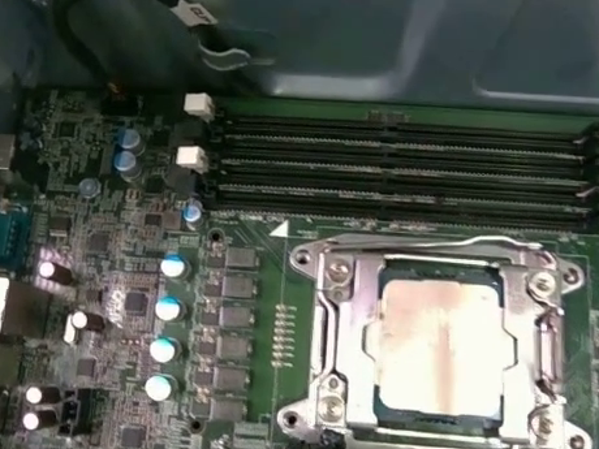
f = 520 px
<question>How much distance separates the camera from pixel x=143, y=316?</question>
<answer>~18 centimeters</answer>
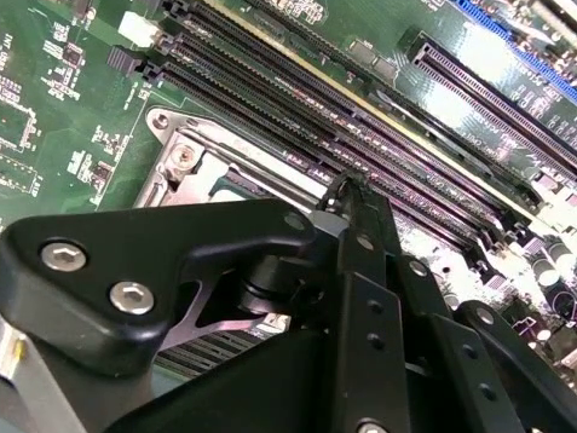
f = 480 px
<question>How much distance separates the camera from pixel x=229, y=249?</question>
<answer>~10 centimeters</answer>
